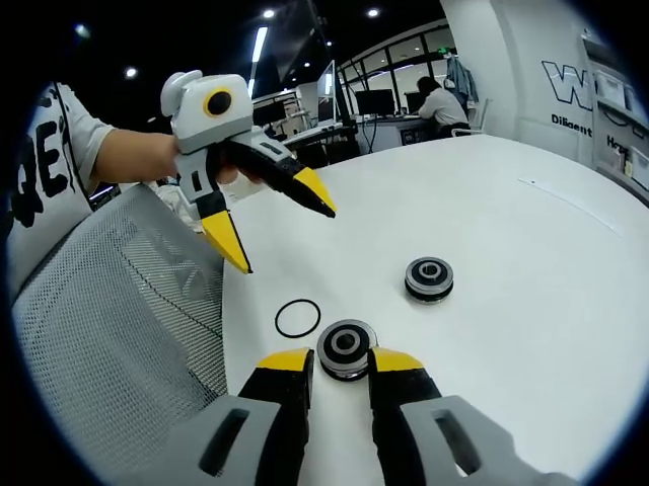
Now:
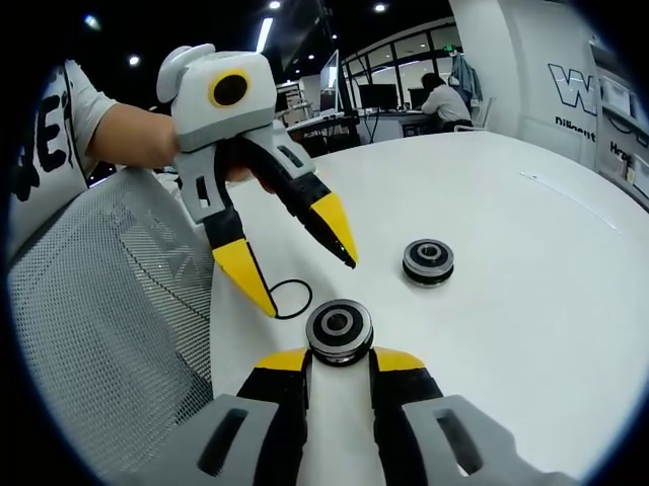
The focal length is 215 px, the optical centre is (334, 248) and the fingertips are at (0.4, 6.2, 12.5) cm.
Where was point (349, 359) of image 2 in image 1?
[356, 375]
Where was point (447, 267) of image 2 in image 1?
[447, 285]
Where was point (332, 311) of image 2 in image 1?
[341, 331]
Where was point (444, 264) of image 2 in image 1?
[444, 282]
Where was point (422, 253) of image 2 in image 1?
[423, 272]
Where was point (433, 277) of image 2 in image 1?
[434, 295]
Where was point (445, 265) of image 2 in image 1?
[445, 283]
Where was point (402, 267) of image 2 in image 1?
[404, 286]
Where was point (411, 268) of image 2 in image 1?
[413, 287]
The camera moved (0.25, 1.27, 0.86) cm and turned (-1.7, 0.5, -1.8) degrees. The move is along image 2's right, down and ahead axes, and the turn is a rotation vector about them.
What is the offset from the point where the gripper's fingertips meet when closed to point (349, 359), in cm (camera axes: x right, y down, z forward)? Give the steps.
Match in image 1: (356, 375)
Lens distortion: too large to triangulate
Depth ≈ 11.7 cm
Right of the camera ≈ 0.9 cm
Down from the camera ≈ 6.7 cm
From the fingertips = (right, down, depth) − fingertips = (0.9, 6.7, 11.7) − (0.4, 6.2, 12.5) = (0.5, 0.5, -0.8) cm
Would closing now pinch that exact spot? yes
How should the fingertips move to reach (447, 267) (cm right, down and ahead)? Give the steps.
Match in image 1: (447, 285)
Lens distortion: too large to triangulate
Depth ≈ 14.6 cm
Right of the camera ≈ 8.6 cm
Down from the camera ≈ 1.4 cm
From the fingertips = (right, down, depth) − fingertips = (8.6, 1.4, 14.6) − (0.4, 6.2, 12.5) = (8.2, -4.8, 2.1) cm
Would closing now pinch that exact spot? no
